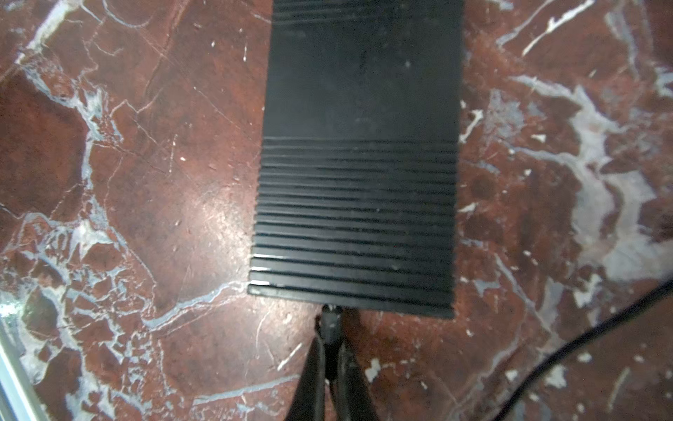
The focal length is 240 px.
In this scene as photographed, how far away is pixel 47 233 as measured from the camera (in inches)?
4.97

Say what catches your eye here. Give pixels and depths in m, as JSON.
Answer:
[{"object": "switch", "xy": [358, 164], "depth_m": 0.078}, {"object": "small black plug", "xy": [330, 320], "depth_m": 0.089}]

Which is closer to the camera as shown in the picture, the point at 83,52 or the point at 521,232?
the point at 521,232

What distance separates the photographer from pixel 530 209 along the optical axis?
0.306 feet

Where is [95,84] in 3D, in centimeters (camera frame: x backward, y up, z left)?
(-12.8, 6.5, 12.5)

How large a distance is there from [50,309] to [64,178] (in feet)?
0.21

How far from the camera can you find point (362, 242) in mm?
76

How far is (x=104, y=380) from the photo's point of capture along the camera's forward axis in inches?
4.56

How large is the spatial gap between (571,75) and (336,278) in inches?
4.68

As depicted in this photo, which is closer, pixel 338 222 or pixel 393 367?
pixel 338 222

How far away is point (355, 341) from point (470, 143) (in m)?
0.09

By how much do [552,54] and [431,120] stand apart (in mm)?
68

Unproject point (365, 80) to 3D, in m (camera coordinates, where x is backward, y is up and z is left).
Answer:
(-0.081, 0.042, -0.013)

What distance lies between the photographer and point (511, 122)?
96 mm

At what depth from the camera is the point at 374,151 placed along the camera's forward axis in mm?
78

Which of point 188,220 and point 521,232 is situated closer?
point 521,232

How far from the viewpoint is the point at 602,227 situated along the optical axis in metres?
0.09

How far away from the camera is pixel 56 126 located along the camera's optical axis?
5.11 inches
